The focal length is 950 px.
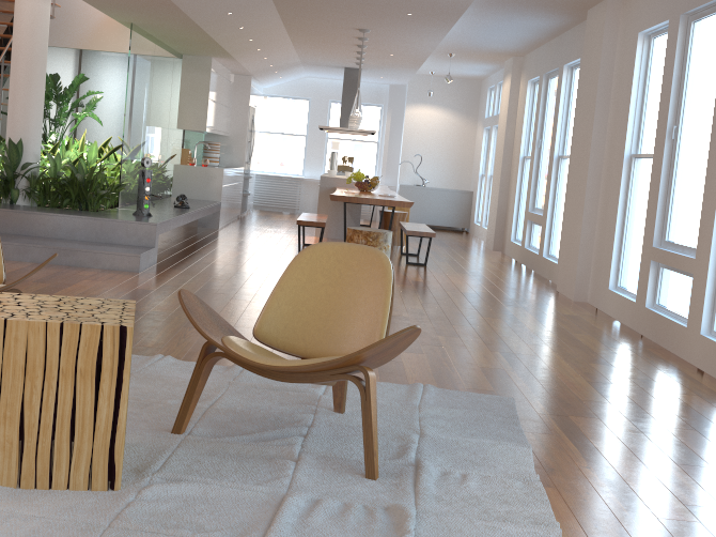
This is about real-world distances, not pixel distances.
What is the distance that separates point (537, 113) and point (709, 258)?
19.9ft

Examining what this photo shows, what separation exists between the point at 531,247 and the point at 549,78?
6.72ft

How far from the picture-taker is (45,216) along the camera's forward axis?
828 centimetres

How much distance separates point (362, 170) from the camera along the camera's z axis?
17749 millimetres

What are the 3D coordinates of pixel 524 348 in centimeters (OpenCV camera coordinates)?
(105, 50, 607)

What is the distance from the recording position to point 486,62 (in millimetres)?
14091

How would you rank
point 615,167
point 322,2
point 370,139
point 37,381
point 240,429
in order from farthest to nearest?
point 370,139, point 322,2, point 615,167, point 240,429, point 37,381

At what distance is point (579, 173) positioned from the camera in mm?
8840

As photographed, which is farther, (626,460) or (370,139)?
(370,139)

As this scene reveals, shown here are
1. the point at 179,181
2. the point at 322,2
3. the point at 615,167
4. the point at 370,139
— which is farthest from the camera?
the point at 370,139

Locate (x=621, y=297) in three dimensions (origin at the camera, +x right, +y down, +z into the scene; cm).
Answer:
(210, 23, 767)

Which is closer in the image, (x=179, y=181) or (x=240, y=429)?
(x=240, y=429)

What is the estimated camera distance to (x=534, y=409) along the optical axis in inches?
178

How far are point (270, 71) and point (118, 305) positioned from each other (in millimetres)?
12069

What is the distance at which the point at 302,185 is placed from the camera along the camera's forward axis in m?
17.7

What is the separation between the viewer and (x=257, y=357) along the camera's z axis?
3.31 metres

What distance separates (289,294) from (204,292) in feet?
10.8

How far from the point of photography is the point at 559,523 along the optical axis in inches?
118

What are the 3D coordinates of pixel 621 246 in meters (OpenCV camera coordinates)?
(2.19, -0.19, 7.99)

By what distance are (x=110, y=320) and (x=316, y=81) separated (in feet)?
49.1

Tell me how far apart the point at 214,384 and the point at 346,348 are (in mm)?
868

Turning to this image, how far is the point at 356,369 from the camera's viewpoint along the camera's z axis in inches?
131

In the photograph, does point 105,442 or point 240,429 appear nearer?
point 105,442
